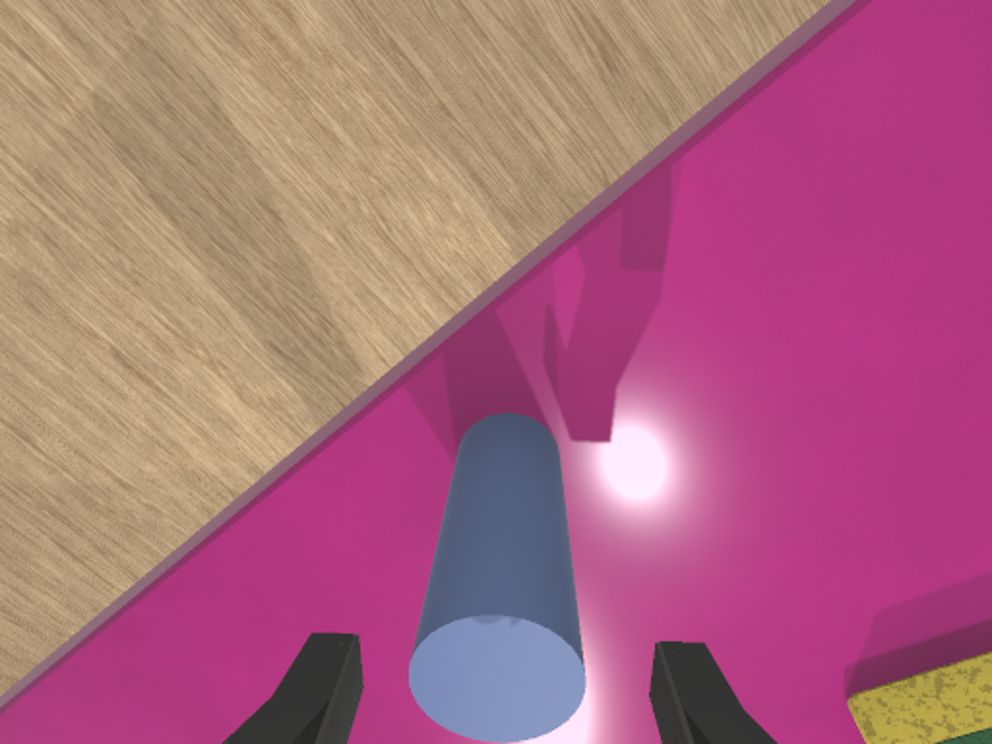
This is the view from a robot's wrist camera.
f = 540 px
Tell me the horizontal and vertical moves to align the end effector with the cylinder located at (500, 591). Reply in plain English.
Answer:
Needs 0.1 cm left and 3.3 cm up to point at the cylinder located at (500, 591).
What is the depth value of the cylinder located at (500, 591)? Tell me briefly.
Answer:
Roughly 9.1 cm from the viewpoint.
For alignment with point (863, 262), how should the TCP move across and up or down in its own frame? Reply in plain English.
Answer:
Needs 8.7 cm right and 8.0 cm up to point at point (863, 262).
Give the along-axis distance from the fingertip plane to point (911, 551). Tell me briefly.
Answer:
5.2 cm forward.
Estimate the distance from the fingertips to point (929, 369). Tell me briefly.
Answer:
13.2 cm in a straight line.
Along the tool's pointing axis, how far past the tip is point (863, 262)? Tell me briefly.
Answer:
Around 4.7 cm forward.
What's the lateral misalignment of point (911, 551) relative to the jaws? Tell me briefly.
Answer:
Probably 12.3 cm right.
